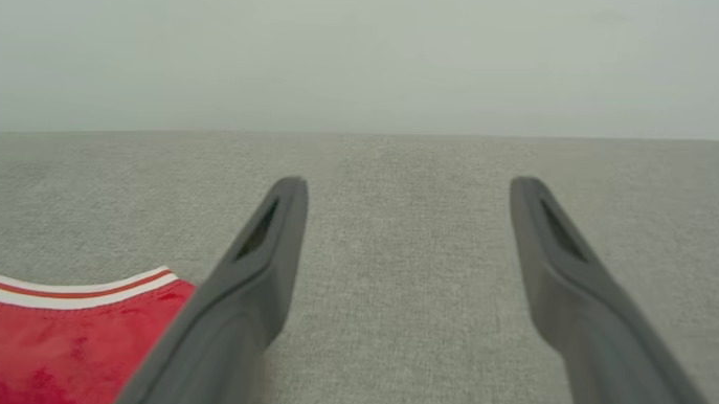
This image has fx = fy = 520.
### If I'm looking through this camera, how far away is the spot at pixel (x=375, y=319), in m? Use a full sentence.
The camera sees the spot at pixel (x=375, y=319) at a depth of 0.264 metres.

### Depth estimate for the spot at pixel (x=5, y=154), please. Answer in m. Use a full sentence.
The range from the camera to the spot at pixel (x=5, y=154) is 0.480 metres.

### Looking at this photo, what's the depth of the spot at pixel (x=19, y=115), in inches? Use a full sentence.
The spot at pixel (x=19, y=115) has a depth from the camera of 28.8 inches.

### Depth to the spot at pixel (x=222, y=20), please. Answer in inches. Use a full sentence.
The estimated depth of the spot at pixel (x=222, y=20) from the camera is 23.8 inches.

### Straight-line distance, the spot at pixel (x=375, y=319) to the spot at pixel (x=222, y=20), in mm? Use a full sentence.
The actual distance between the spot at pixel (x=375, y=319) and the spot at pixel (x=222, y=20) is close to 471 millimetres.

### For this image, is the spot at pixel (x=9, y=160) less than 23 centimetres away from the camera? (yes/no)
No

